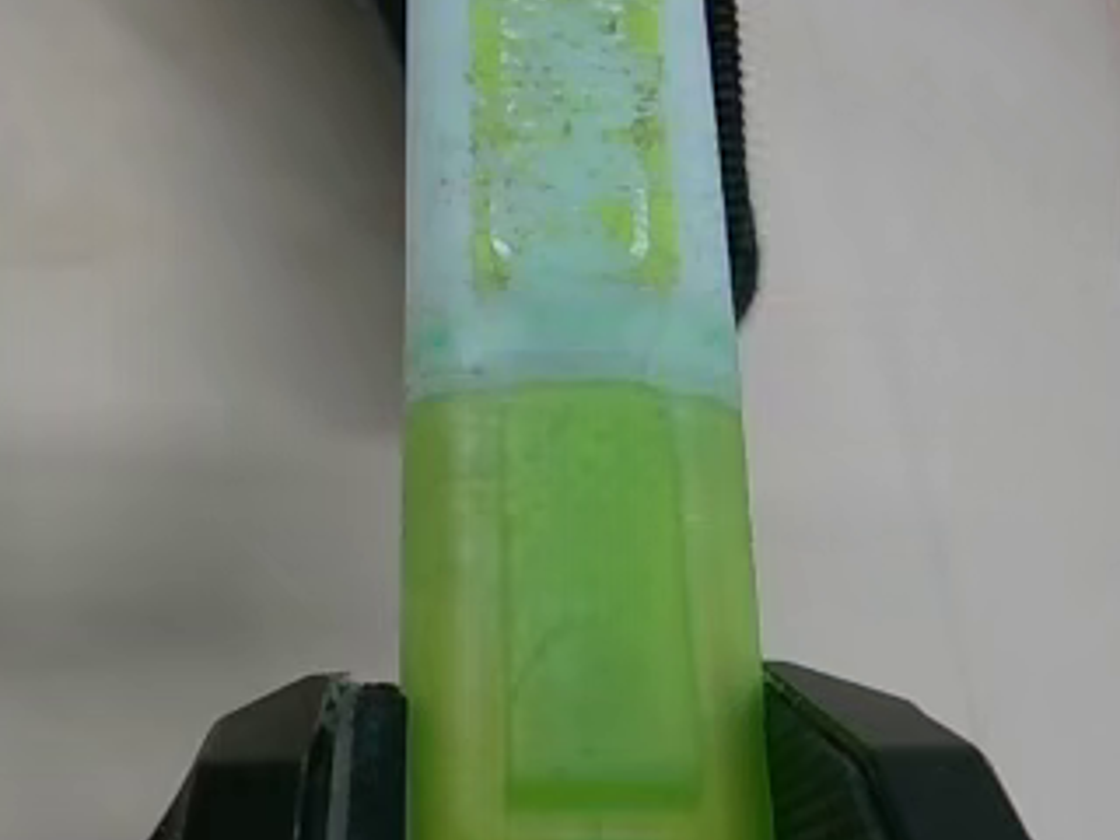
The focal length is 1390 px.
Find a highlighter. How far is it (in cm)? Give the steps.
Location: (572, 365)
Edge pixels: (406, 319), (742, 309)
Size in pixels = sqrt((742 - 406)^2 + (319 - 309)^2) = 336 px
Real size ≈ 2.5 cm
Distance from the camera = focal length * real size / size in pixels = 1390 * 2.5 / 336 = 10.3 cm
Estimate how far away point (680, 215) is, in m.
0.104
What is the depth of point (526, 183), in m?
0.104
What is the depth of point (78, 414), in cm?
20.2
